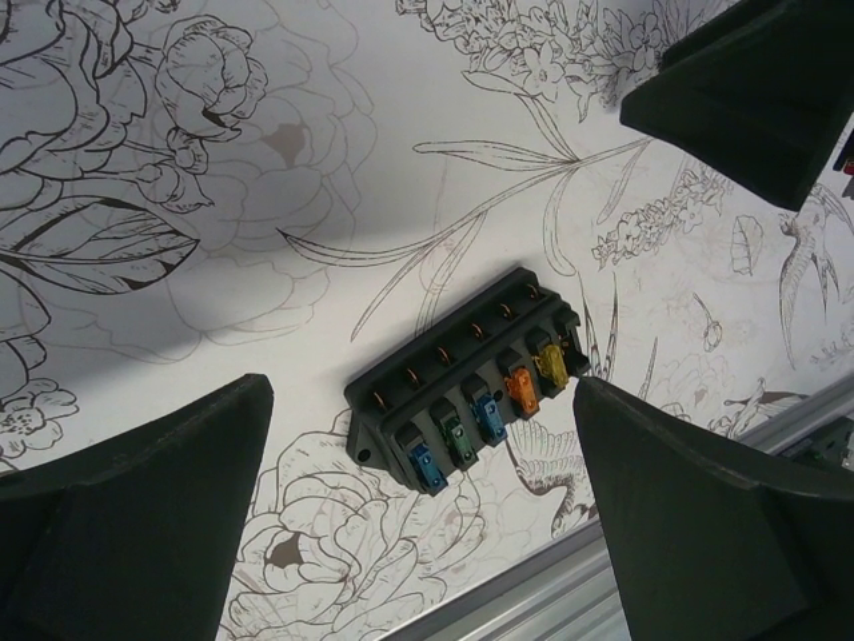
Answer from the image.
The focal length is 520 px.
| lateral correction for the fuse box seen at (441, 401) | 0.011 metres to the right. |
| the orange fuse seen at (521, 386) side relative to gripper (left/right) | Right. |
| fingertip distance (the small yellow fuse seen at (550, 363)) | 0.075 metres. |
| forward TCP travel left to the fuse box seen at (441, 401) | 0.016 metres. |
